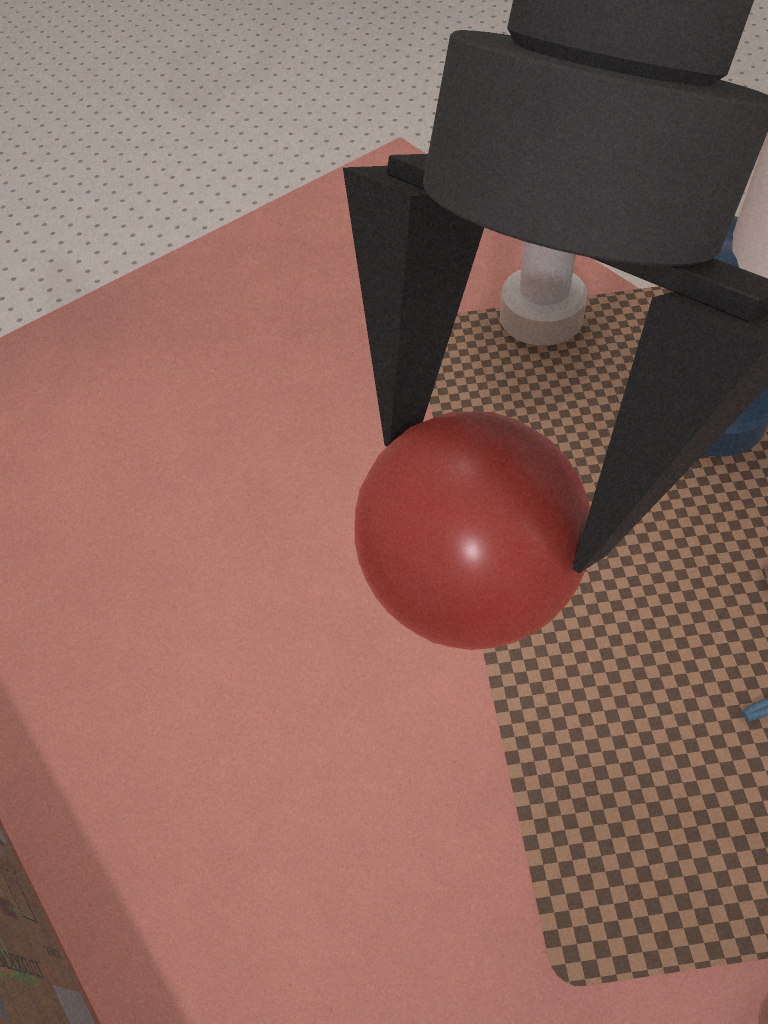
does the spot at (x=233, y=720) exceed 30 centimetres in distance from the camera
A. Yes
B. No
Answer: A. Yes
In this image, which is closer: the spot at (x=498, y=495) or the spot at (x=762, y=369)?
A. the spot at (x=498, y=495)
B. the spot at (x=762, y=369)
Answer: B. the spot at (x=762, y=369)
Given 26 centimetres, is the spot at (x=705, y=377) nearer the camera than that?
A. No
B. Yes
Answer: B. Yes
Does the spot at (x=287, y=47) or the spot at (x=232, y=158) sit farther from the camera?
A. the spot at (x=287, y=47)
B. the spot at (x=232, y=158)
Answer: A. the spot at (x=287, y=47)
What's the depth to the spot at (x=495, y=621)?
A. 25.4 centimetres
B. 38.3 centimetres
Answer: A. 25.4 centimetres
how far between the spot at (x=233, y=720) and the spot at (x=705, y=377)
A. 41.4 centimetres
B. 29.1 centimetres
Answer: A. 41.4 centimetres
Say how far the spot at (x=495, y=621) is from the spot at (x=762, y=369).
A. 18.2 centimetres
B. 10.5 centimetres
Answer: B. 10.5 centimetres
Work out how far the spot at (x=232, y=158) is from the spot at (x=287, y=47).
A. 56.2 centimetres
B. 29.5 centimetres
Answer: A. 56.2 centimetres
